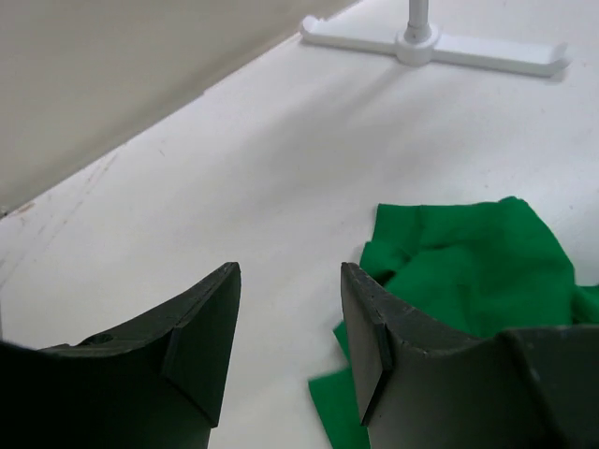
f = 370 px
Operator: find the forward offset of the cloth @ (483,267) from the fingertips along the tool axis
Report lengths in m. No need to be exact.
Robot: Roughly 0.10 metres.
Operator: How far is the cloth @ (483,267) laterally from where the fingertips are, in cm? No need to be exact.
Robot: Roughly 18 centimetres right.
